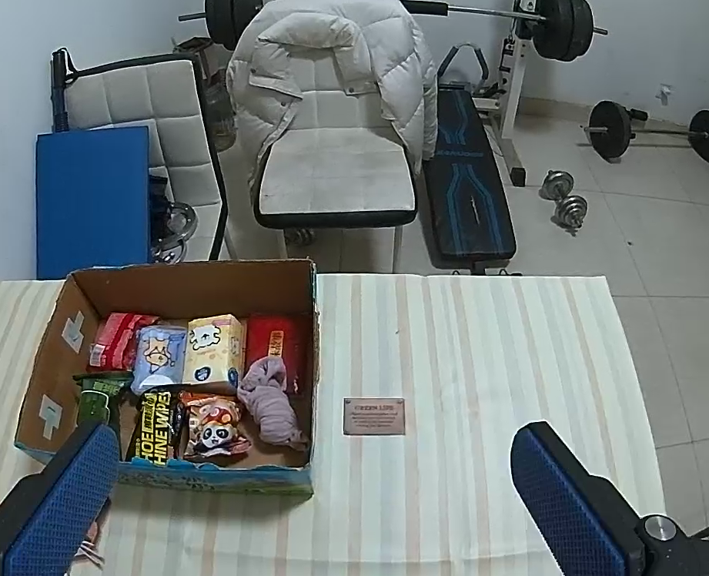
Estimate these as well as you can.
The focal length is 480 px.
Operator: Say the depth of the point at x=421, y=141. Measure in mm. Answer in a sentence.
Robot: The point at x=421, y=141 has a depth from the camera of 1394 mm.
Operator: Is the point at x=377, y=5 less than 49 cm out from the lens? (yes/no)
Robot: no
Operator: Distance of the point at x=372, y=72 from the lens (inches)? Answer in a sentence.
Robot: Seen from the camera, the point at x=372, y=72 lies at a depth of 49.4 in.
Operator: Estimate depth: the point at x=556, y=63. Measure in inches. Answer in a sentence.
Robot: The point at x=556, y=63 lies at roughly 78.7 in from the camera.
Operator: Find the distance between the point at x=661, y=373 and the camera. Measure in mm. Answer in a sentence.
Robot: The point at x=661, y=373 lies at roughly 1349 mm from the camera.
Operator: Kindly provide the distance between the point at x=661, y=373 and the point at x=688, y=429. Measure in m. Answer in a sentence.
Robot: The segment joining the point at x=661, y=373 and the point at x=688, y=429 has a length of 0.218 m.
